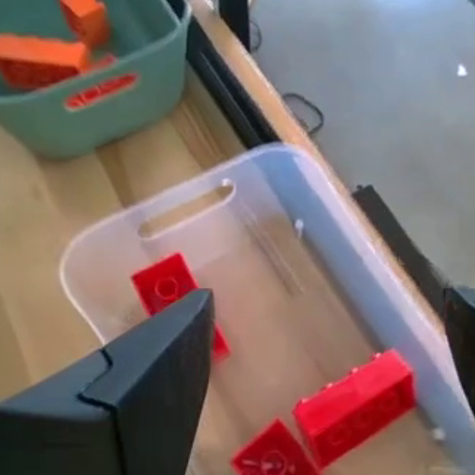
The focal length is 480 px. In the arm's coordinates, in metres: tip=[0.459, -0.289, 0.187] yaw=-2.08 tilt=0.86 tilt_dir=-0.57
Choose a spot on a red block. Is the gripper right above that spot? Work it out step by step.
Red block: pixel (361, 402)
Going straight down, the gripper lands at: (288, 414)
Error right in the picture ≈ 0.034 m
Error up in the picture ≈ 0.002 m
Picture right, in the arm's axes = (cos(yaw), sin(yaw)) = (cos(-2.08), sin(-2.08)) = (-0.487, -0.873)
Picture up, in the arm's axes = (-sin(yaw), cos(yaw)) = (0.873, -0.487)
Move = error right · picture right + error up · picture up = 0.034 · (-0.487, -0.873) + 0.002 · (0.873, -0.487) = (-0.015, -0.031) m
Target = tip + move = (0.459, -0.289) + (-0.015, -0.031) = (0.444, -0.320) m
Distance to move = √((-0.015)² + (-0.031)²) = 0.034 m
Lined up (within 0.02 m)? 0.034 ≥ 0.02, so no
